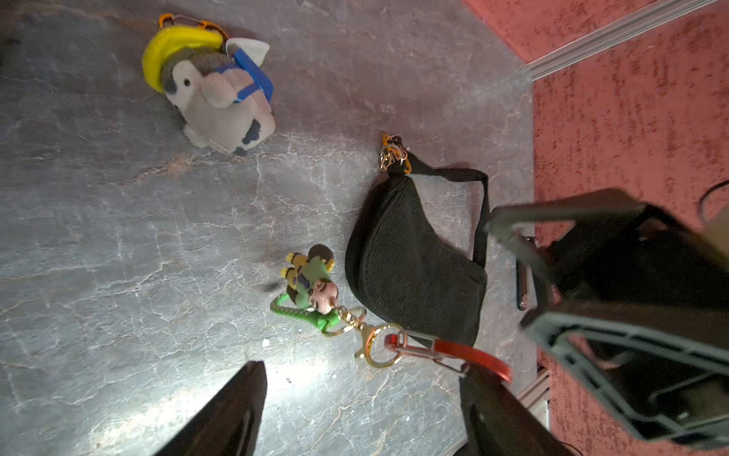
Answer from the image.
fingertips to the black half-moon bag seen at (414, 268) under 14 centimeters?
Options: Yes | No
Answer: No
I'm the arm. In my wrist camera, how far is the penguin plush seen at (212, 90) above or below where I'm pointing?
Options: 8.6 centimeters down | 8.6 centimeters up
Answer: 8.6 centimeters up
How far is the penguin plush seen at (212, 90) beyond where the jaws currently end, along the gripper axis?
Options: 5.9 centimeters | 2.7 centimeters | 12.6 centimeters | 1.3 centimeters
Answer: 12.6 centimeters
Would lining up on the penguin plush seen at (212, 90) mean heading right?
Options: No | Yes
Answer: No
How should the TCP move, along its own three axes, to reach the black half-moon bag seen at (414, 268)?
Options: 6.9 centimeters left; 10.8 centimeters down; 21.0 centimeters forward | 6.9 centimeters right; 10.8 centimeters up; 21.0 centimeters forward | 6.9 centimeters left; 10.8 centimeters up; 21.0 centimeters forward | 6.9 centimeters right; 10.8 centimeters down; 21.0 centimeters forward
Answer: 6.9 centimeters right; 10.8 centimeters down; 21.0 centimeters forward
